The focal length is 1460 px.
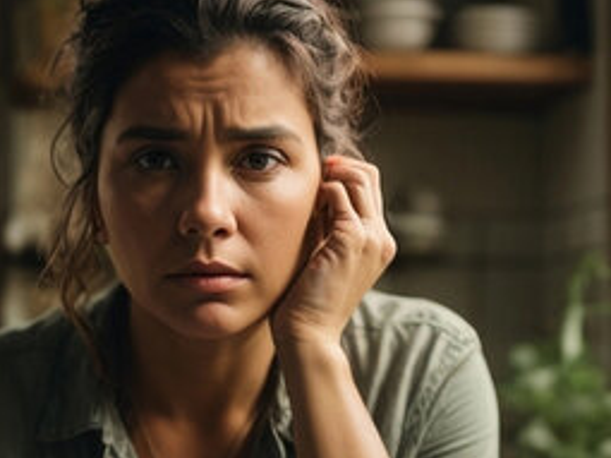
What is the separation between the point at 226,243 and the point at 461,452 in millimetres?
316

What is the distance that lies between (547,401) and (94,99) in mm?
1123

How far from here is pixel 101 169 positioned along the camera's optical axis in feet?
4.52

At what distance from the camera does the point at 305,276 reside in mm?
1363

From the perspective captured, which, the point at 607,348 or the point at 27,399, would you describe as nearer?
the point at 27,399

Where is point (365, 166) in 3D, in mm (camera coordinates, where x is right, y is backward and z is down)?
(57, -1419, -60)

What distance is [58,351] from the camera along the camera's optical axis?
1.48 meters

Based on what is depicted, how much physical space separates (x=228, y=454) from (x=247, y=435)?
0.03 metres

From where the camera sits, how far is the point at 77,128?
146 centimetres

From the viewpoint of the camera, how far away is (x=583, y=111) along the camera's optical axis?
2788 millimetres

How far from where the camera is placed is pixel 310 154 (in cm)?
138

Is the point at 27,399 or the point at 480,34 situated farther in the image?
the point at 480,34

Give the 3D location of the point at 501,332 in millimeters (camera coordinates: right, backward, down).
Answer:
(403, -3029, 213)

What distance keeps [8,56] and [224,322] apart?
1801 millimetres

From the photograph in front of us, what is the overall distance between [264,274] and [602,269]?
106 centimetres

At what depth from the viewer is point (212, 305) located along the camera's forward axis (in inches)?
51.2

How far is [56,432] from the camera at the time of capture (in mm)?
1407

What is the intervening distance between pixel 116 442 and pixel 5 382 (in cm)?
13

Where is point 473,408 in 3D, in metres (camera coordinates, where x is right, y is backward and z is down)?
(0.16, -1.43, 0.18)

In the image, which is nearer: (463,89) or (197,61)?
(197,61)

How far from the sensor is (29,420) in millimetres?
1417
